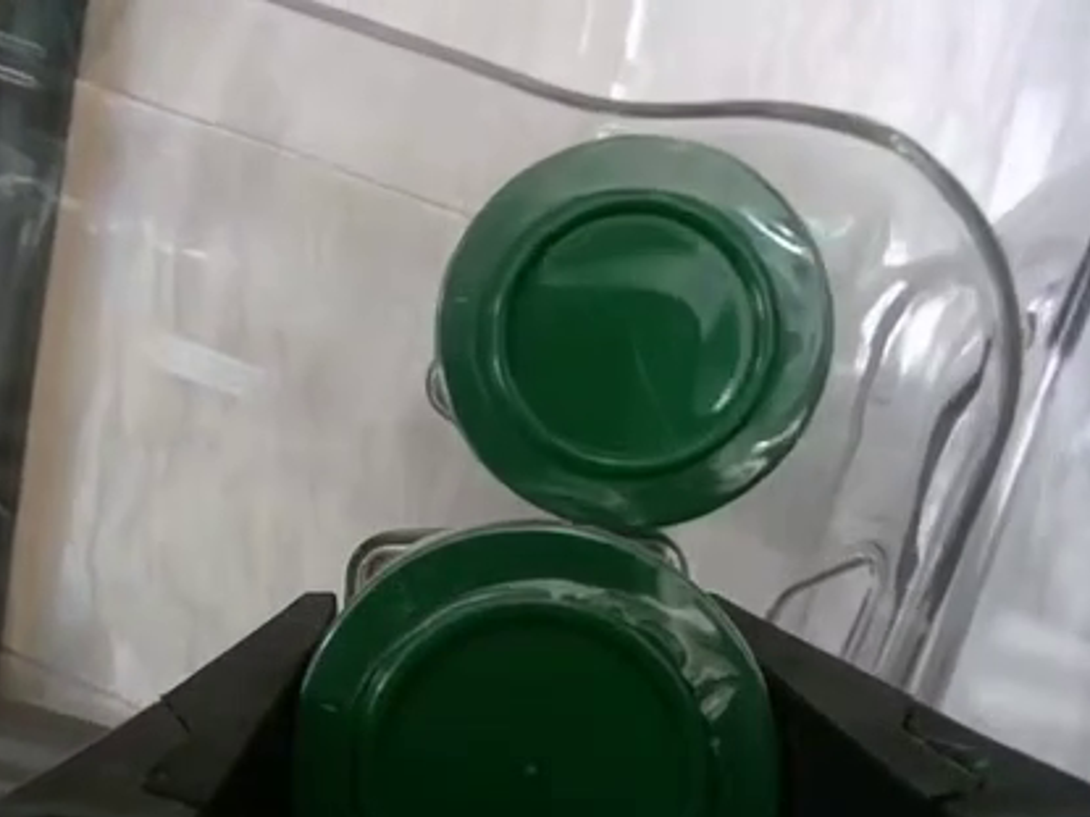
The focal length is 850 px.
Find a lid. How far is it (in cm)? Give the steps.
Position in the image: (539, 736)
Opposite edges: (297, 737), (770, 732)
Apparent size = √((770 − 297)² + (737 − 732)²) = 473 px
Actual size ≈ 4.3 cm
Depth = focal length × actual size / apparent size = 850 × 4.3 / 473 = 7.7 cm
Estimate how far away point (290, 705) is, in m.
0.082
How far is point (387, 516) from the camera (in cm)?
22.6
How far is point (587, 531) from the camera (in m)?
0.079
